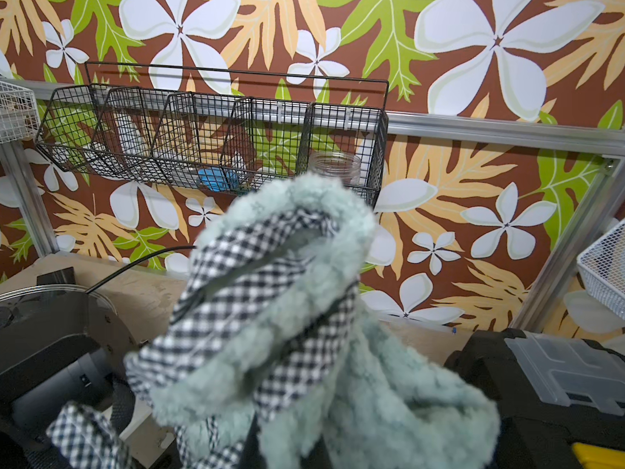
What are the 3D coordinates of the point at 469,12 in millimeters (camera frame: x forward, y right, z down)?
(442, 220, -295)

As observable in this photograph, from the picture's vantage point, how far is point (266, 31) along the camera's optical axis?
1.558 ft

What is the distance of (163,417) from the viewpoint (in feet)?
0.231

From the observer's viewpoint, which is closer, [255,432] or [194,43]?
[255,432]

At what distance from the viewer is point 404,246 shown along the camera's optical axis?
2.050ft

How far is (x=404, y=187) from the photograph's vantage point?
0.569 meters

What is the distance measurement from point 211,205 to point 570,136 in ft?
2.110

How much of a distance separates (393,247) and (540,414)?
0.353 m

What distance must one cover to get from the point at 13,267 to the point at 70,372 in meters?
0.838

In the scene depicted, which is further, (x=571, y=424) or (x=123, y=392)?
(x=571, y=424)

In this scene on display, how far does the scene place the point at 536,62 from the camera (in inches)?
18.17

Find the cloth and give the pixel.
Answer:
[294, 338]

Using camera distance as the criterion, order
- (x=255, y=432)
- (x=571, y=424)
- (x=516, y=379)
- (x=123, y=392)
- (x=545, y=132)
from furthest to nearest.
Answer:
(x=545, y=132)
(x=516, y=379)
(x=571, y=424)
(x=123, y=392)
(x=255, y=432)

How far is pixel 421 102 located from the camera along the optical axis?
49.9 cm

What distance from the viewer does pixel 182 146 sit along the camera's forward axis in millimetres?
580

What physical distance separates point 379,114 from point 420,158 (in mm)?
115

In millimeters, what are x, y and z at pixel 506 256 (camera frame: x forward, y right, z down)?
(608, 374, 42)

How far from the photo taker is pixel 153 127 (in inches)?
22.42
